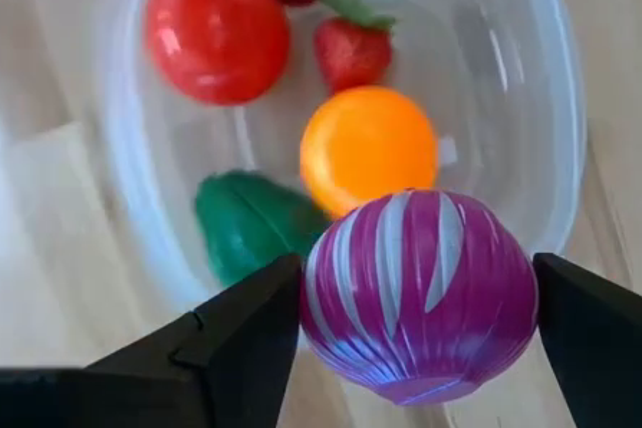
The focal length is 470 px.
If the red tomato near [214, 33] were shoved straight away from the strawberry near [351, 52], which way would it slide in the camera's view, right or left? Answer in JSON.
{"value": "left"}

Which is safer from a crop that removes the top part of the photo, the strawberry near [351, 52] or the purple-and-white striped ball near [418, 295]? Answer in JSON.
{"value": "the purple-and-white striped ball"}

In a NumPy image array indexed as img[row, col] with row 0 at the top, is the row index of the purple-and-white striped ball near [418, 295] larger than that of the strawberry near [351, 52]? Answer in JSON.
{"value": "yes"}

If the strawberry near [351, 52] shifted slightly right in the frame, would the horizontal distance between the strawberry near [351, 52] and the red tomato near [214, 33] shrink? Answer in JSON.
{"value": "no"}

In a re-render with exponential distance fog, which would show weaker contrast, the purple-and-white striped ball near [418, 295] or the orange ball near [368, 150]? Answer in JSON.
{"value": "the orange ball"}

